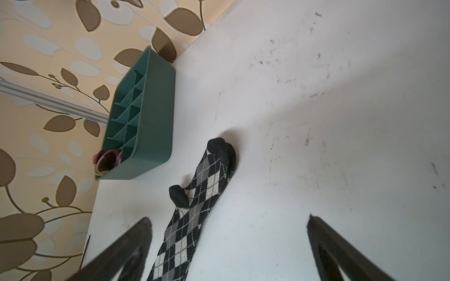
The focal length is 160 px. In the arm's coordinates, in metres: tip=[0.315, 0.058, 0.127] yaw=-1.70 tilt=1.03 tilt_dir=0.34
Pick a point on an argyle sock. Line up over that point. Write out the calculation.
Argyle sock: pixel (194, 199)
Going straight down, the gripper lands at: (291, 217)
Error right in the picture ≈ -0.157 m
Error up in the picture ≈ 0.023 m
Picture right, in the arm's axes = (cos(yaw), sin(yaw)) = (cos(-1.70), sin(-1.70)) = (-0.129, -0.992)
Picture up, in the arm's axes = (-sin(yaw), cos(yaw)) = (0.992, -0.129)
Move = error right × picture right + error up × picture up = -0.157 × (-0.129, -0.992) + 0.023 × (0.992, -0.129) = (0.043, 0.153) m
New position = tip + move = (0.315, 0.058) + (0.043, 0.153) = (0.358, 0.211) m
Distance to move = √(0.043² + 0.153²) = 0.159 m
Lined up before moving (within 0.02 m)? 0.159 ≥ 0.02, so no
